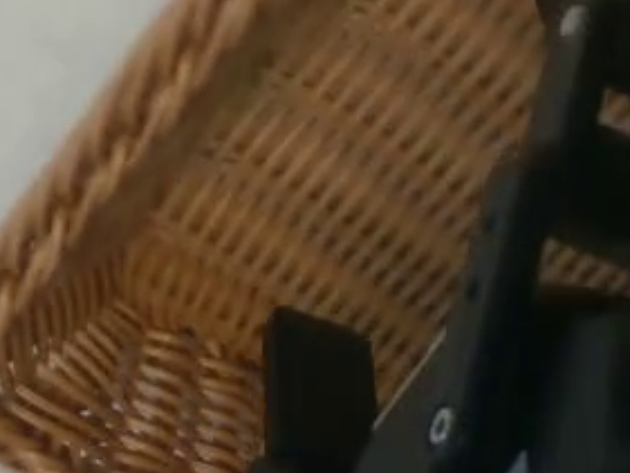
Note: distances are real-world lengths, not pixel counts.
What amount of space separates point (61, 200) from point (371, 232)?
9.0 cm

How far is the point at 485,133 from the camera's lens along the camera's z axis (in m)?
0.331

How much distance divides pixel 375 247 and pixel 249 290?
0.119 ft

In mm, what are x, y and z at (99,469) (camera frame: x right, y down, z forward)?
(-55, 59, 341)

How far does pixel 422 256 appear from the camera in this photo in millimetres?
354

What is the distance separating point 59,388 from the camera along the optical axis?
341mm

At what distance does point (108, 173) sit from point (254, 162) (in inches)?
2.39

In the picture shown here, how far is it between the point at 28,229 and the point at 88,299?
2.23 inches

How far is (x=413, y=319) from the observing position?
0.364m

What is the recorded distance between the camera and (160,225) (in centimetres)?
35.1

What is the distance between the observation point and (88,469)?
33.9 cm

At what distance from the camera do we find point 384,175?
339 mm

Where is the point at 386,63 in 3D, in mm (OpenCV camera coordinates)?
(17, -40, 323)

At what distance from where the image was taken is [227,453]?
1.193ft

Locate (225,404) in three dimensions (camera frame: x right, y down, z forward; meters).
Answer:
(-0.024, 0.046, 0.370)

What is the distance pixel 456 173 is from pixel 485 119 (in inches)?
0.62

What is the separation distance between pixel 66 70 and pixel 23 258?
0.062m

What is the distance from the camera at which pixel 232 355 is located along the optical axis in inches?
14.71

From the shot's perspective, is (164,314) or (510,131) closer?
(510,131)
